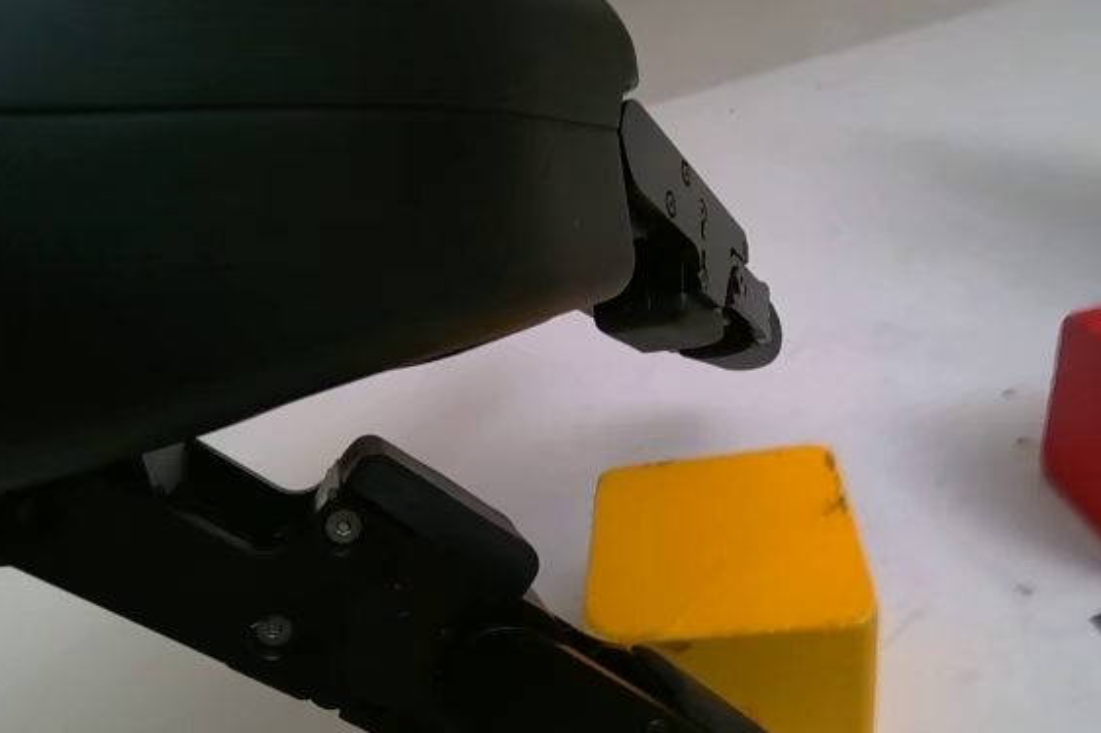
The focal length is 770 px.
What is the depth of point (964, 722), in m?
0.151
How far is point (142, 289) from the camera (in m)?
0.049
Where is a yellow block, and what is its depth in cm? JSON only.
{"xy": [729, 563], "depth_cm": 13.4}
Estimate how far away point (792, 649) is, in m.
0.123
